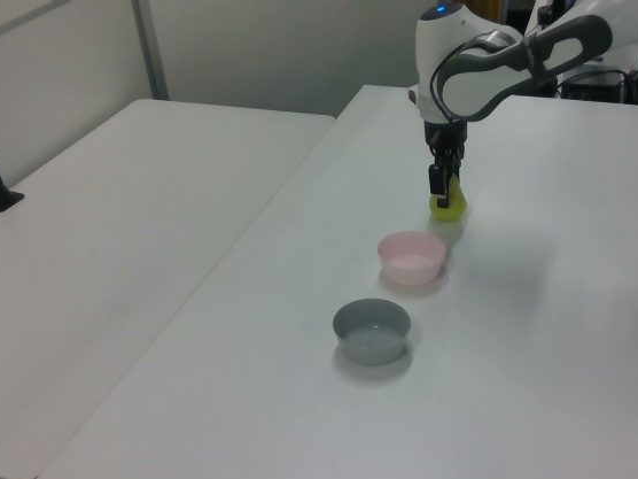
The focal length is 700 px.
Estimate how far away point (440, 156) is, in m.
1.239
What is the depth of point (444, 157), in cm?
123.4
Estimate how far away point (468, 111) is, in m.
1.045
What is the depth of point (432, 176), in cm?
123.5
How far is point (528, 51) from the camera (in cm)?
96.2
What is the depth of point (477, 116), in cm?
105.4
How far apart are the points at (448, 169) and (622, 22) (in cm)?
41.2
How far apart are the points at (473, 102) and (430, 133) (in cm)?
19.3
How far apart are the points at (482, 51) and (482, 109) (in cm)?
8.6
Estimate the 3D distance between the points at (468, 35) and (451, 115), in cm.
13.7
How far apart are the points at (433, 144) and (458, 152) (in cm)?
6.6
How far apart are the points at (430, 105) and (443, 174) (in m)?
0.123
